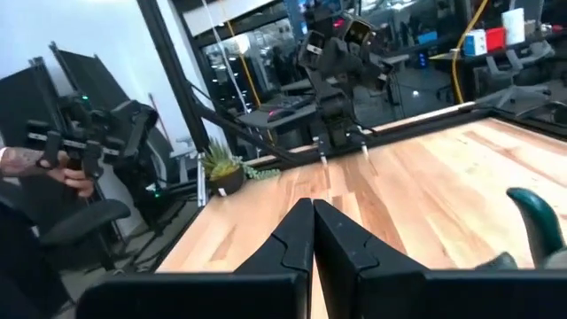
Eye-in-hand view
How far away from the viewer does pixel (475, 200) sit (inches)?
16.2 inches
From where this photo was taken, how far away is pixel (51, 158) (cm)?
64.1 centimetres
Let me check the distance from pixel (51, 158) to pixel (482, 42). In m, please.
2.464 metres
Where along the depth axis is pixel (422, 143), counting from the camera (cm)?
67.6 centimetres
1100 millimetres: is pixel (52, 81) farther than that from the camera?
yes
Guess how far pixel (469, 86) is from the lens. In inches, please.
121.6 inches
